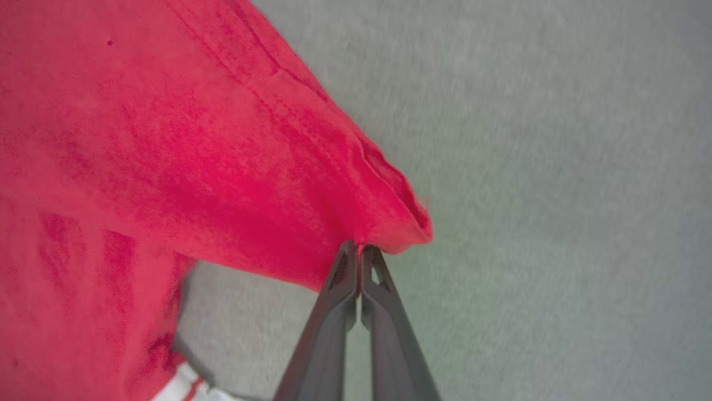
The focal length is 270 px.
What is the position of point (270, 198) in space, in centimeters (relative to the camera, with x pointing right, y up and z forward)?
(-3.7, 0.9, 11.8)

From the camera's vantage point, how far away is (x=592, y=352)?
0.462 feet

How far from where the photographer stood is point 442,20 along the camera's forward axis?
122 millimetres

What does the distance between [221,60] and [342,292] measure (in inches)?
4.20

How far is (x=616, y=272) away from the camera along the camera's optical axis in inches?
5.30

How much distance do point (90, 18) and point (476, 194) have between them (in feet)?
0.604

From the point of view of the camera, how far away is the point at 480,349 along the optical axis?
139 millimetres

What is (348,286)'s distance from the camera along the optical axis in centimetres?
8.2

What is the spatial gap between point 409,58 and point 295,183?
76 millimetres

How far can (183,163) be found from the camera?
0.381 feet

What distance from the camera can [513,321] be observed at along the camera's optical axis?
13.7cm

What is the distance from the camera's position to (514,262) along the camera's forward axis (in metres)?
0.133

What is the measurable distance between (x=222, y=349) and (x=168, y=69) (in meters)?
0.133

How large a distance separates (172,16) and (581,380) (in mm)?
265

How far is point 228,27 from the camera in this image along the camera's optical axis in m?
0.111

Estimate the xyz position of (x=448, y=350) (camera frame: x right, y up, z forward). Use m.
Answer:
(0.046, -0.067, 0.139)

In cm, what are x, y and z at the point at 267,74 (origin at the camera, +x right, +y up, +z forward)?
(-3.7, 6.0, 11.3)

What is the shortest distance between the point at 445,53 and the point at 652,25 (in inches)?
4.21
